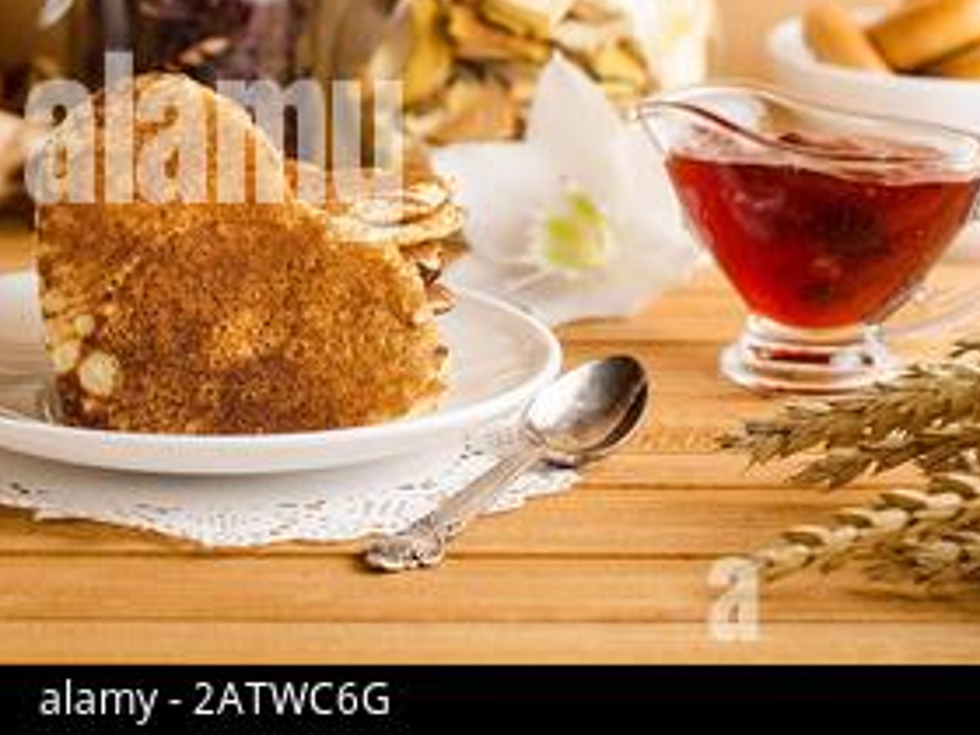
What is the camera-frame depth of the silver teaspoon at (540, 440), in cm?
100.0
